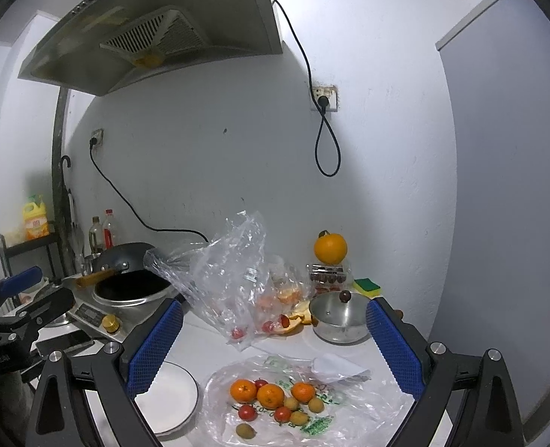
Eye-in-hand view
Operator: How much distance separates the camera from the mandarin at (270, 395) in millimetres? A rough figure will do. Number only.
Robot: 299
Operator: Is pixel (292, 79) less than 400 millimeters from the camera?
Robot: No.
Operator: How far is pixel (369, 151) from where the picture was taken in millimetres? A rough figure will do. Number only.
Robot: 678
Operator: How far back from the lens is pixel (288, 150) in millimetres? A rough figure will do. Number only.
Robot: 714
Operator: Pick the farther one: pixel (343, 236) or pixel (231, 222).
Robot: pixel (343, 236)
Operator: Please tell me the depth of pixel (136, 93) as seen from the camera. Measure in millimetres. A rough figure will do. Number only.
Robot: 743
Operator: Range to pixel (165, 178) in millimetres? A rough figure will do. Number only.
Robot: 787
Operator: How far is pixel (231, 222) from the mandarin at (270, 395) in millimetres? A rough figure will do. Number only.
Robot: 421
